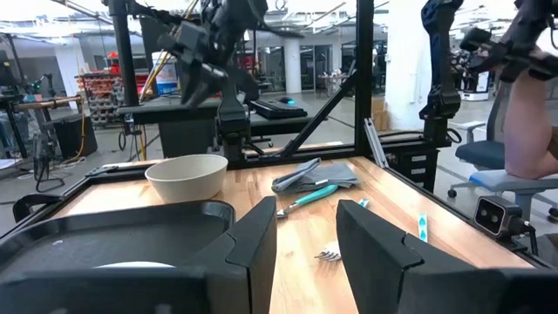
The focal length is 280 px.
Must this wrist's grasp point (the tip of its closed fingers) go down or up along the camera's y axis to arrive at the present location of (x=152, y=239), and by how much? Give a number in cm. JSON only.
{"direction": "down", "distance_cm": 10.8}

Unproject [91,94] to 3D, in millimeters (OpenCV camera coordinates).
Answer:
(-2885, -983, 4235)

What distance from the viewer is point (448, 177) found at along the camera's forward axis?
2817 mm

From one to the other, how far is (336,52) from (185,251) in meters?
4.506

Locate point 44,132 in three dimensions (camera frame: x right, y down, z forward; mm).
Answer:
(-2850, -329, 3348)

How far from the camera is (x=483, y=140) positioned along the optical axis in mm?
2395

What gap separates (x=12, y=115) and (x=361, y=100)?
4338 mm

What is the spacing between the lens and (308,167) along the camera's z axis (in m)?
0.605

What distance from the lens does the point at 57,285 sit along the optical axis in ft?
0.116

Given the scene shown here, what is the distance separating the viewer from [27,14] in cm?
419.9

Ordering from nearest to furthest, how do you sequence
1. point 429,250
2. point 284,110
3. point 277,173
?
point 429,250, point 277,173, point 284,110

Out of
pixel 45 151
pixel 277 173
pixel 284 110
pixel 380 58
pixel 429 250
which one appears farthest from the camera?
pixel 380 58

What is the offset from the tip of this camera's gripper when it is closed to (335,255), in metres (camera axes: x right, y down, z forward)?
(0.063, 0.113, 0.277)

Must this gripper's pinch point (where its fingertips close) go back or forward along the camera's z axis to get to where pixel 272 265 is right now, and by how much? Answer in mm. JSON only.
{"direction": "back", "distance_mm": 20}

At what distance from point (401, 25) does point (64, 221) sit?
4.233 m

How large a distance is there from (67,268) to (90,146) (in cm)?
390.2

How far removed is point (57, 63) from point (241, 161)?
5282mm

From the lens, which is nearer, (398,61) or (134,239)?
(134,239)

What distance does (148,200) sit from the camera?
589 mm

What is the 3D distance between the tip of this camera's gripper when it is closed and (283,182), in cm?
46.2

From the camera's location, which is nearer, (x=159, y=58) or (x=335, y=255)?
(x=335, y=255)

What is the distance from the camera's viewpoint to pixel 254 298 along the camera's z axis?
0.063 metres

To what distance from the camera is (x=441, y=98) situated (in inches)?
31.48

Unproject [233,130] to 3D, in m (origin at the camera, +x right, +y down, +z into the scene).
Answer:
(-0.122, -0.074, 0.714)

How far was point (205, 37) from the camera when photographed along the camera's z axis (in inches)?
17.80

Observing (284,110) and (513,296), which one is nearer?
(513,296)

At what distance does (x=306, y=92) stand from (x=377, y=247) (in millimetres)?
4543
